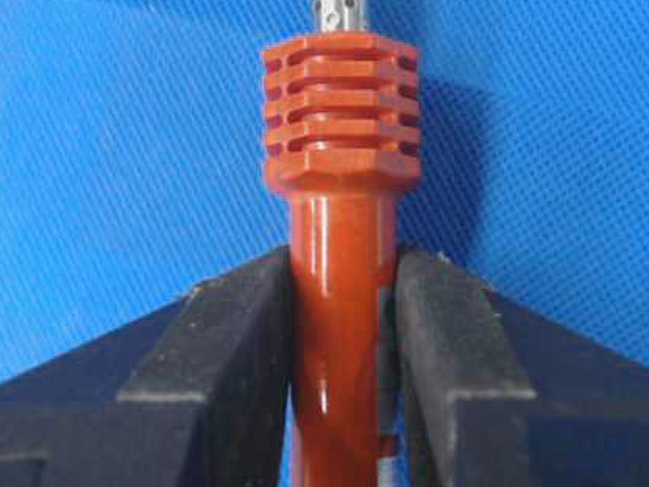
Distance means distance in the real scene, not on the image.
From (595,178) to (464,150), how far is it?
2.0 centimetres

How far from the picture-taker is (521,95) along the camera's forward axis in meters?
0.157

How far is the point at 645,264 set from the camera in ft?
0.500

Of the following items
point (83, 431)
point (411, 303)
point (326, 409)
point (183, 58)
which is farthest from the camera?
point (183, 58)

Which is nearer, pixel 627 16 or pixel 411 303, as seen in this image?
pixel 411 303

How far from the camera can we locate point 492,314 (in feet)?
0.362

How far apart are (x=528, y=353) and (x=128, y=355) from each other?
38 millimetres

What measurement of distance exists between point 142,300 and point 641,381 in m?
0.102

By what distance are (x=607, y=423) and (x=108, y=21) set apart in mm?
119

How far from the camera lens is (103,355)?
0.097 metres

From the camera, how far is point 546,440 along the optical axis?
7.5cm

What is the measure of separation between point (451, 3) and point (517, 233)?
3.8cm

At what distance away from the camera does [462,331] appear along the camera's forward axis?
0.104m

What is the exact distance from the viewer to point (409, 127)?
0.502 ft

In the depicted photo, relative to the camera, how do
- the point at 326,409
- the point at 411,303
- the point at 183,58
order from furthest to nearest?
the point at 183,58 → the point at 326,409 → the point at 411,303

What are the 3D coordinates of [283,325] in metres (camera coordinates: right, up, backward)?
(-0.006, -0.011, -0.140)

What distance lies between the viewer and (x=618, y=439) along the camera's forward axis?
0.245 ft

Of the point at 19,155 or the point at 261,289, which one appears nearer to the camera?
the point at 261,289

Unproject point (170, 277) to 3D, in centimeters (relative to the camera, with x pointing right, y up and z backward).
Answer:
(-2.5, -0.6, -16.7)

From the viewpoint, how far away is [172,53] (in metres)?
0.165

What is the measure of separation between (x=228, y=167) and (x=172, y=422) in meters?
0.089

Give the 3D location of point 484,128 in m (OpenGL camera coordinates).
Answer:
(0.025, 0.018, -0.157)

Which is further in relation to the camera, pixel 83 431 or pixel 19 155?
pixel 19 155
